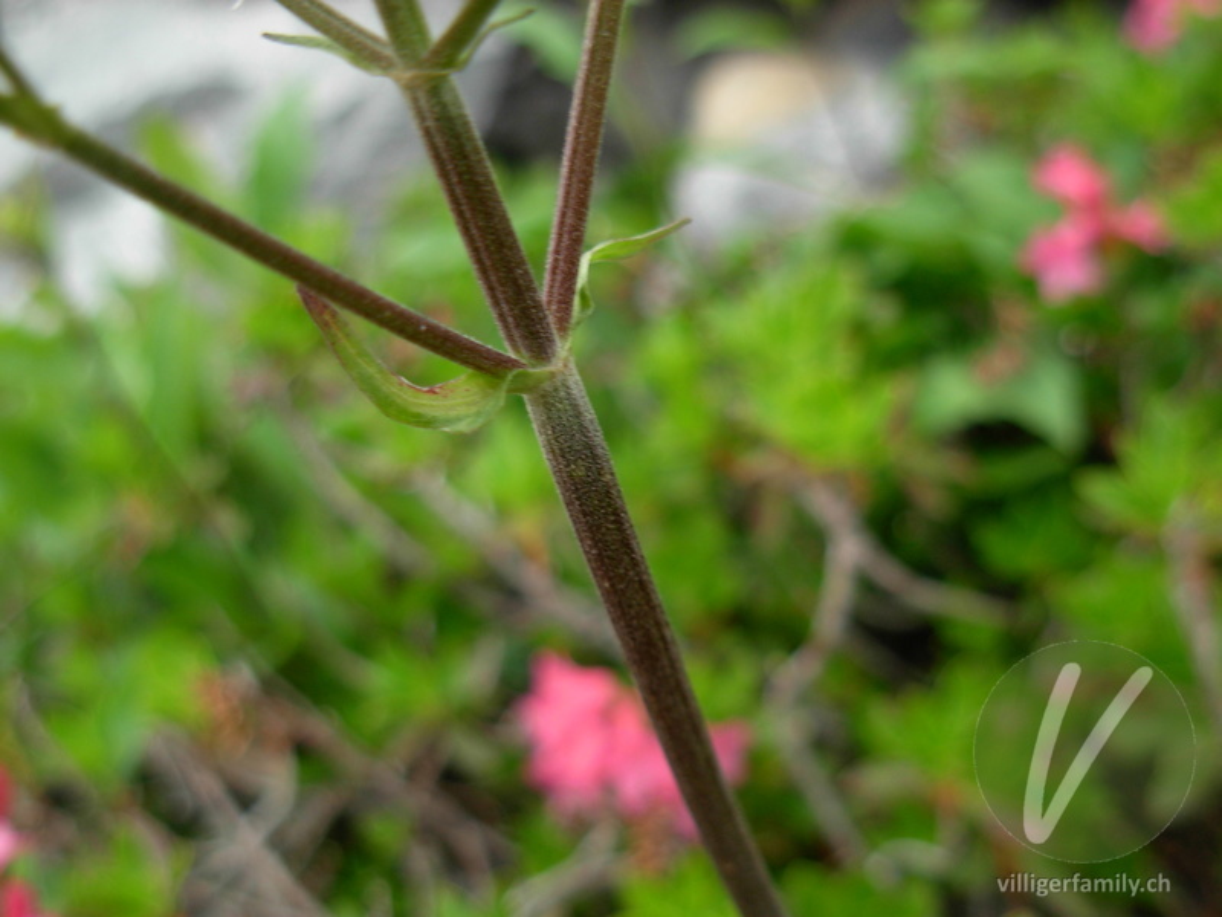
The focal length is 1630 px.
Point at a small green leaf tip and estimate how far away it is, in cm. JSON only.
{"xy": [408, 398], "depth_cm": 20.4}
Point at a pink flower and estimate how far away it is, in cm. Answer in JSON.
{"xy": [607, 748], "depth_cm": 36.3}
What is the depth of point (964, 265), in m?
0.434
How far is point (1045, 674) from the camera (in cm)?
29.9
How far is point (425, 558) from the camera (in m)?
0.440
